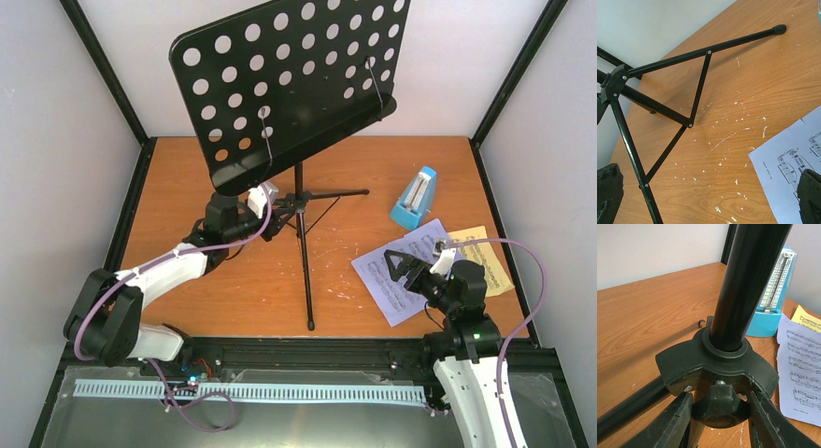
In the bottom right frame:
Give me the in-plane correction for aiming the gripper at the tripod hub located at (715, 364). Use m. Positive means right and down.
-0.003, -0.021
Give the depth of the black knob located at (719, 408) relative to the camera. Use m.
0.079
